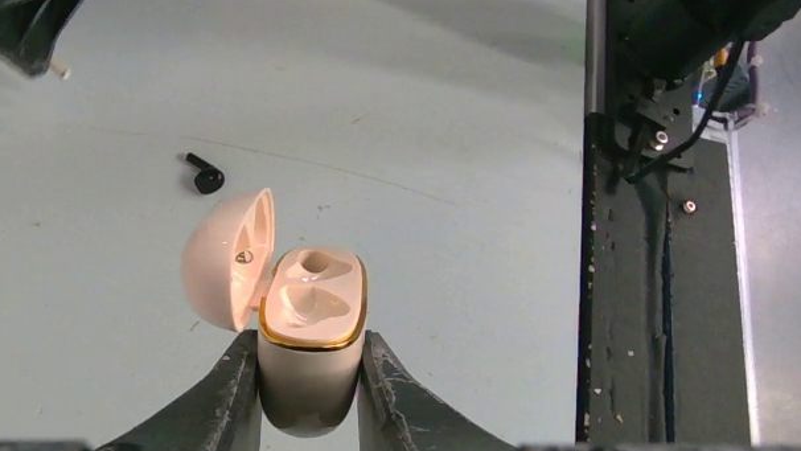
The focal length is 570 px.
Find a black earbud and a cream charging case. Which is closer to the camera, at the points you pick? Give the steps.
Black earbud: at (210, 179), depth: about 34.7 cm
Cream charging case: at (307, 295), depth: about 11.7 cm
Comparison: 11.7 < 34.7
Closer to the camera: cream charging case
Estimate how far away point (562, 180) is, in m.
0.411
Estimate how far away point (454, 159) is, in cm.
39.7
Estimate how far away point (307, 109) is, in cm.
38.5
